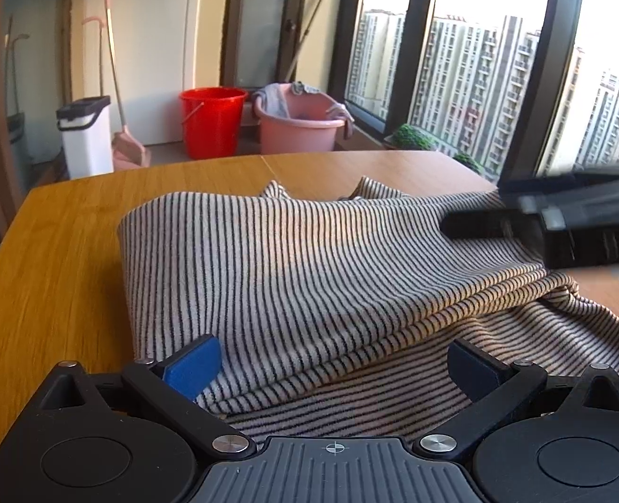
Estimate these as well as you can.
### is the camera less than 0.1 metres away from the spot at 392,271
No.

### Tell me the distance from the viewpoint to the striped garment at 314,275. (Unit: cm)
Looks like 16.3 centimetres.

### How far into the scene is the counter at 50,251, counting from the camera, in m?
Roughly 0.215 metres from the viewpoint.

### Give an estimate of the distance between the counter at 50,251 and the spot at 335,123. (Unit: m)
Just about 1.320 metres.

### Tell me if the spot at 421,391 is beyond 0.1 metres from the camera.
Yes.

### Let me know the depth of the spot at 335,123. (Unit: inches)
The depth is 54.6 inches.

